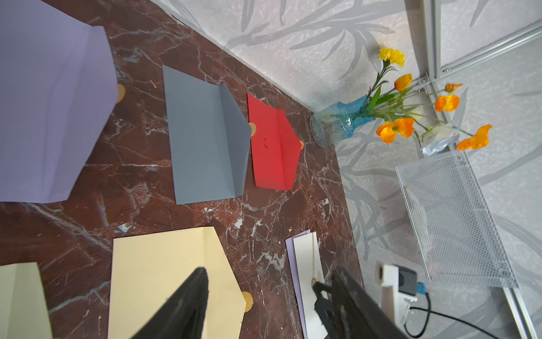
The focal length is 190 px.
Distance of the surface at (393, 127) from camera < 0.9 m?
yes
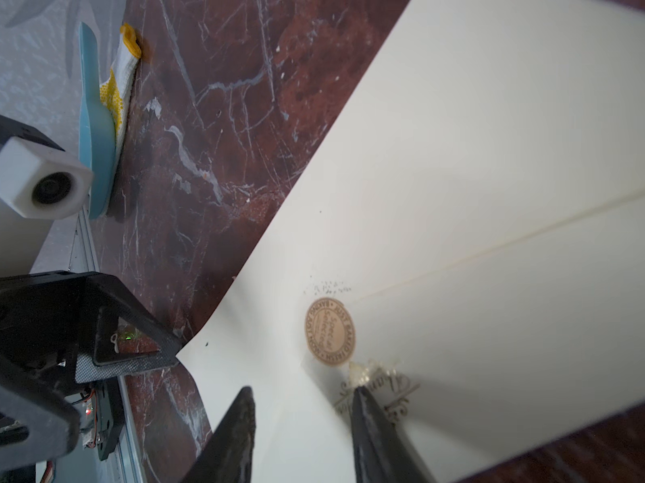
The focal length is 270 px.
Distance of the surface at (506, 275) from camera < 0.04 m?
no
